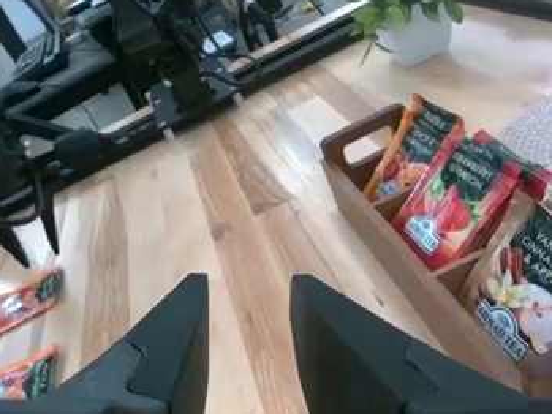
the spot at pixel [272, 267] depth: 40.7 cm
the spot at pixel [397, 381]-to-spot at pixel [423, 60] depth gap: 53.0 cm
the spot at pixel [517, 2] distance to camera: 59.9 cm
